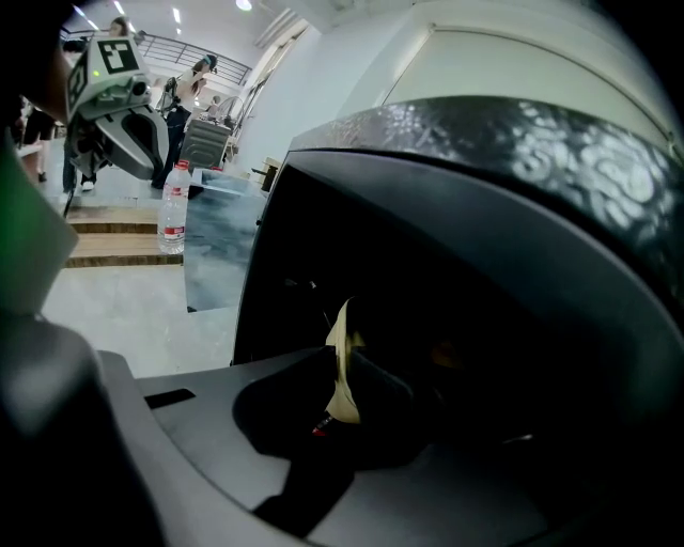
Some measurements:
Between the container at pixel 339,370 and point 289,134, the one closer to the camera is the container at pixel 339,370.
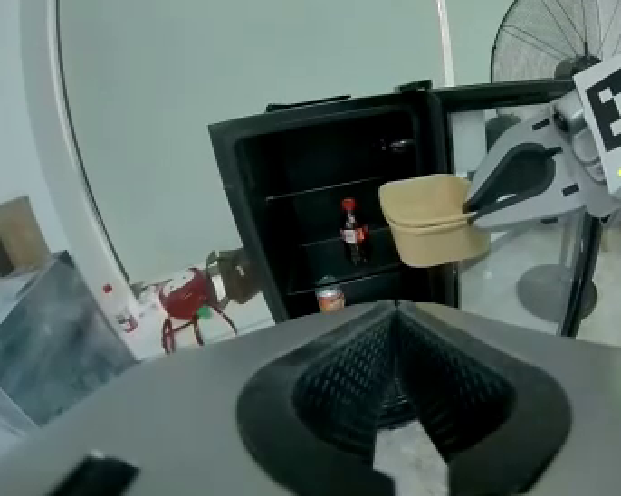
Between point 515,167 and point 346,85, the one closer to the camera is point 515,167.
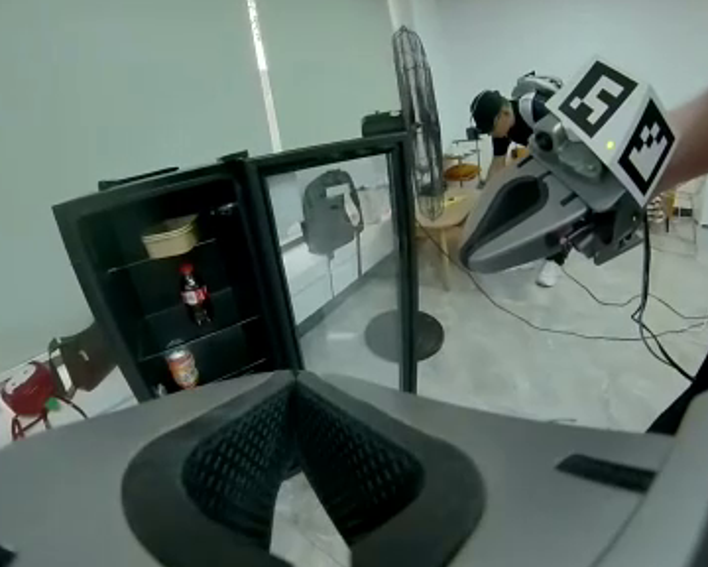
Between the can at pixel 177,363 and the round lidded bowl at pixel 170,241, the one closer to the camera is the round lidded bowl.
